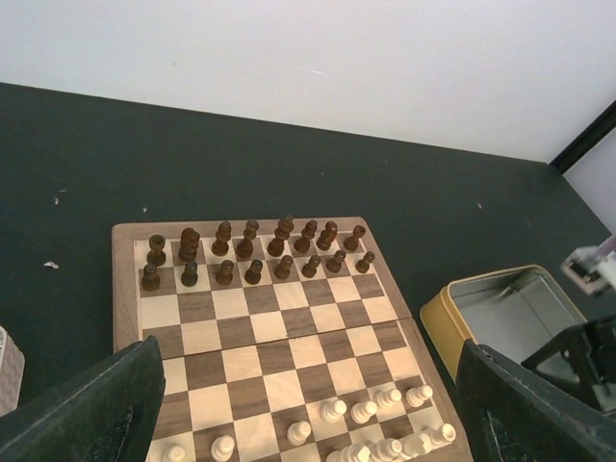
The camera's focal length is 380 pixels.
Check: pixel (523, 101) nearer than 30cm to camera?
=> no
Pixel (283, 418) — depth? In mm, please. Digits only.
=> 303
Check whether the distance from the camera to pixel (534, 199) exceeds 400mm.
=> yes
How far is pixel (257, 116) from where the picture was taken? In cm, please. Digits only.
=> 61.5
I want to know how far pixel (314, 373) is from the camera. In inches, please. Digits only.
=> 13.1
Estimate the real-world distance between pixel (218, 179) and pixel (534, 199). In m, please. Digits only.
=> 0.586
